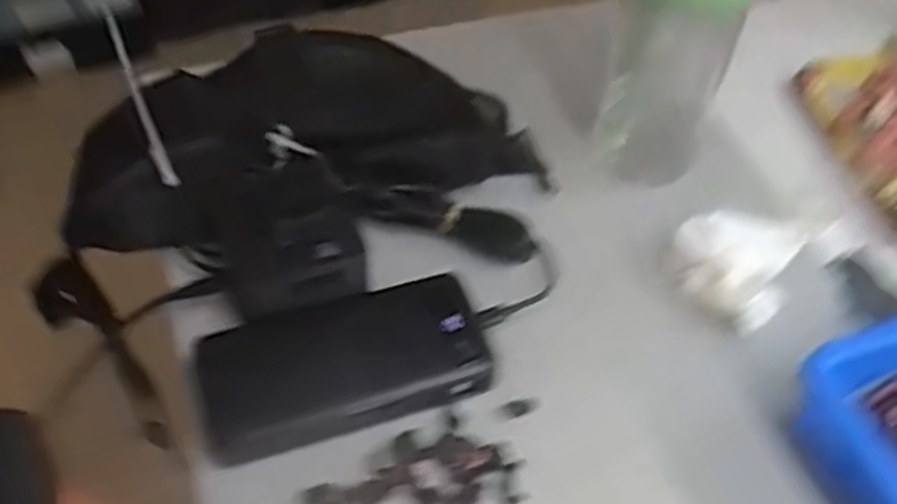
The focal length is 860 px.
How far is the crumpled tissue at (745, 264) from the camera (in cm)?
52.1
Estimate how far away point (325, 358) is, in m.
0.458
